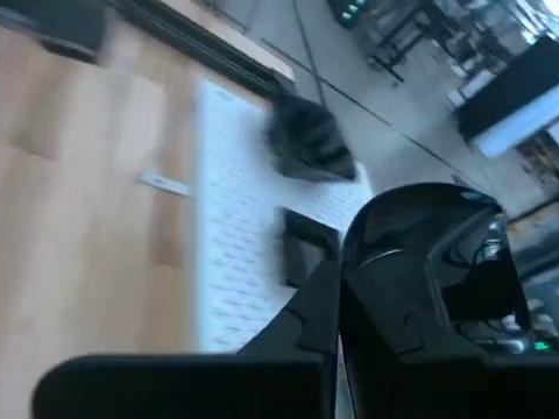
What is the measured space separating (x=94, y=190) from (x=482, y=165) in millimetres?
5185

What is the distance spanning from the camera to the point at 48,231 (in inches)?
12.69

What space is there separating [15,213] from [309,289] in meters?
0.318

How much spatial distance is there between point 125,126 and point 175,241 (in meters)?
0.151

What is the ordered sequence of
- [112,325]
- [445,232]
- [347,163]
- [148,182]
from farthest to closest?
[148,182] > [347,163] > [112,325] > [445,232]

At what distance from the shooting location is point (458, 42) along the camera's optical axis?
467.0 cm

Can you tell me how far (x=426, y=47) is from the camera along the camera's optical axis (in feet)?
15.994

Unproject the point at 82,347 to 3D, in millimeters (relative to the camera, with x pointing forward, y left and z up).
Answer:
(290, 148, -104)

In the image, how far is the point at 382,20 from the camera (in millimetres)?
4841

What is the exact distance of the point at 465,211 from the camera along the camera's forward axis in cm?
14.1

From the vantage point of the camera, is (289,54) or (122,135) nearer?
(122,135)

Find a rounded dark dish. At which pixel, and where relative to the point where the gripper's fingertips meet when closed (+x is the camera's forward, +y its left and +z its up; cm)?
(430,262), offset (2.8, -3.8, 0.0)

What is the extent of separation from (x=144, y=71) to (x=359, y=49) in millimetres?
4826

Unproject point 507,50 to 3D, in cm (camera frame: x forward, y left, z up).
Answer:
(438.6, -276.6, 193.2)

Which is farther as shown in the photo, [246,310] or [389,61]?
[389,61]

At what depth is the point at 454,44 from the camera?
4.696 m

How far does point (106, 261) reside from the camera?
339mm

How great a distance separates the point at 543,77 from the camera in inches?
152.84
